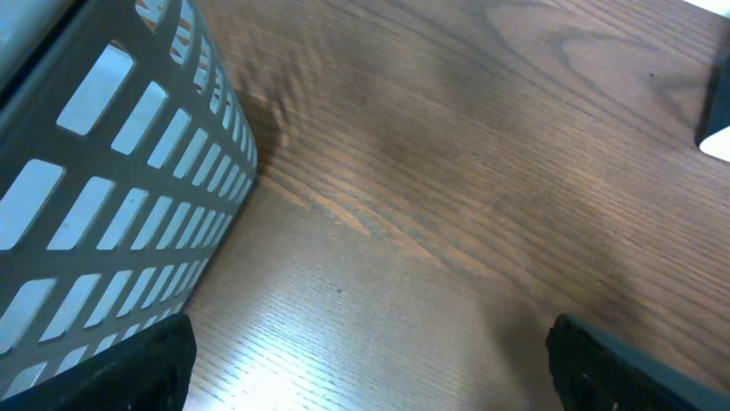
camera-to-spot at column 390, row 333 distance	322 mm
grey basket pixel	column 127, row 171
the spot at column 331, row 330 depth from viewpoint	321 mm
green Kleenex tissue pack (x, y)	No green Kleenex tissue pack visible
